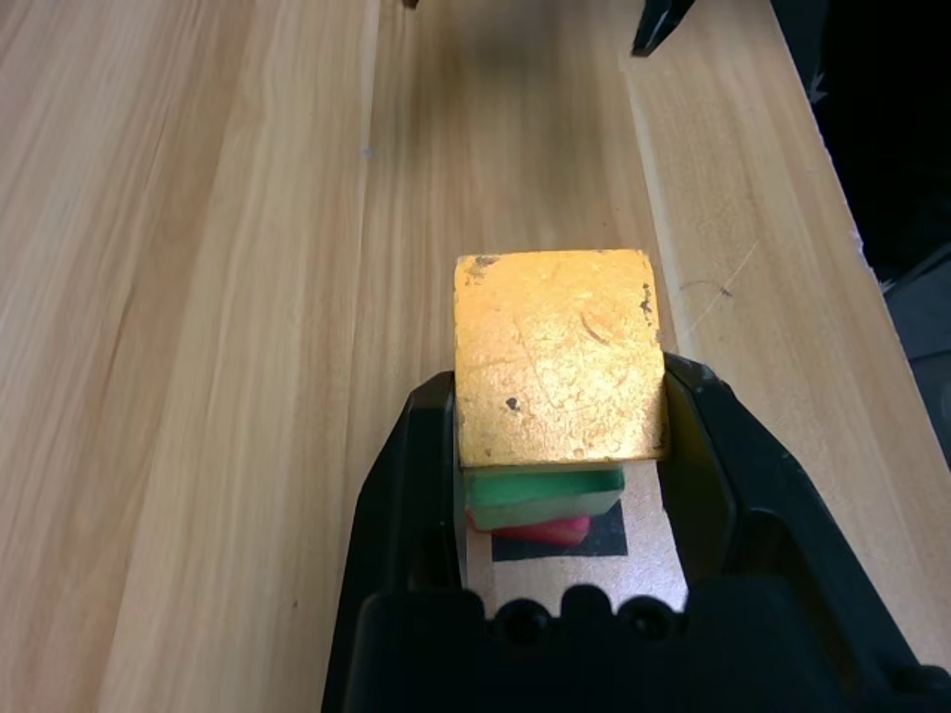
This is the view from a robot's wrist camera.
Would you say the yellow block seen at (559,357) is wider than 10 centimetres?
no
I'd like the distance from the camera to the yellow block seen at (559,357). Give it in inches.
4.8 inches
